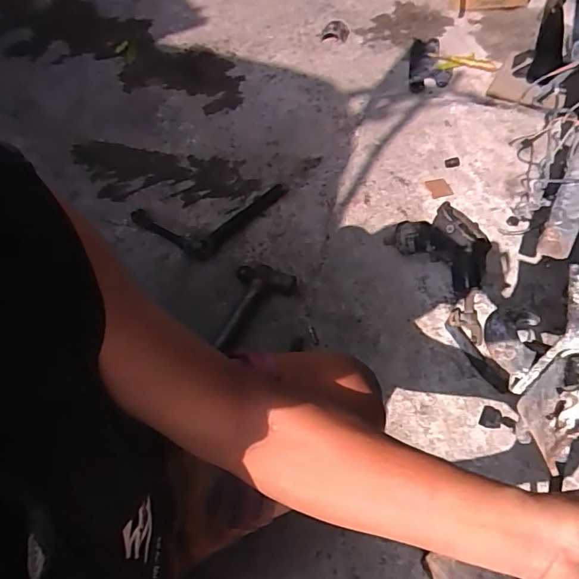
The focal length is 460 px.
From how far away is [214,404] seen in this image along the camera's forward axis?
0.338 m

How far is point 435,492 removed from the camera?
1.169 feet

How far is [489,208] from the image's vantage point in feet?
3.242

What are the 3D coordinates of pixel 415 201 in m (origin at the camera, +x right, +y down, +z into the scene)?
(0.271, -0.191, 0.998)

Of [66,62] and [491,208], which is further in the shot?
[66,62]

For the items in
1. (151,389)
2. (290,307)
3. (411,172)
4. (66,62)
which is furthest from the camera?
(66,62)

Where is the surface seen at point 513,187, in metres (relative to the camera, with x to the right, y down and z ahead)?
(0.491, -0.224, 1.017)

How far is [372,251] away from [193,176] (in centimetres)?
46.7

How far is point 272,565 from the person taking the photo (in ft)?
2.208

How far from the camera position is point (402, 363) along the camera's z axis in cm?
81.3

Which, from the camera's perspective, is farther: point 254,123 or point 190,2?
point 190,2

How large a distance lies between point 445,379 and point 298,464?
495 millimetres

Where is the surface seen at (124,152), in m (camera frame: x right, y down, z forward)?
(-0.407, -0.338, 1.144)

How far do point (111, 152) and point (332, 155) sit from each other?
546mm

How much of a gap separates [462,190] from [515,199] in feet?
0.361

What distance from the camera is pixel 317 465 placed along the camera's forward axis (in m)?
0.375

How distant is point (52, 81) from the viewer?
1.312m

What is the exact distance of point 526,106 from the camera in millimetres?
1170

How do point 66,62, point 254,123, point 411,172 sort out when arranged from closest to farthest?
point 411,172 → point 254,123 → point 66,62

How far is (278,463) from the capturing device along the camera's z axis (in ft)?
1.242

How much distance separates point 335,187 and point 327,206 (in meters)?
0.050

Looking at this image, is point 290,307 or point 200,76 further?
point 200,76

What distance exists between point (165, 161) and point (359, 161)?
46.7 cm
